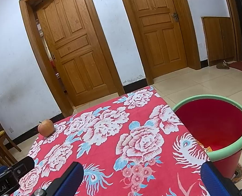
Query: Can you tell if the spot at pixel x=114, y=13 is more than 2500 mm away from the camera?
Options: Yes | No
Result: No
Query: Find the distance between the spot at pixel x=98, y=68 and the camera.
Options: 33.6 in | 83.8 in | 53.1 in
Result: 83.8 in
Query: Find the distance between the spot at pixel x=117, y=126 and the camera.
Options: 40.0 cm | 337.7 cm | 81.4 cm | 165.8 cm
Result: 40.0 cm
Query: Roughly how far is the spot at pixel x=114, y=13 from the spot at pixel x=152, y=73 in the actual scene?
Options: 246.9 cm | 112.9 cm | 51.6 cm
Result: 112.9 cm
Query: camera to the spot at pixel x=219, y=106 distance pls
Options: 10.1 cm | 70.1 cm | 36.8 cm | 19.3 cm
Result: 36.8 cm
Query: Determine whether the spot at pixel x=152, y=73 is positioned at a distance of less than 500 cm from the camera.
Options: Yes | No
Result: Yes
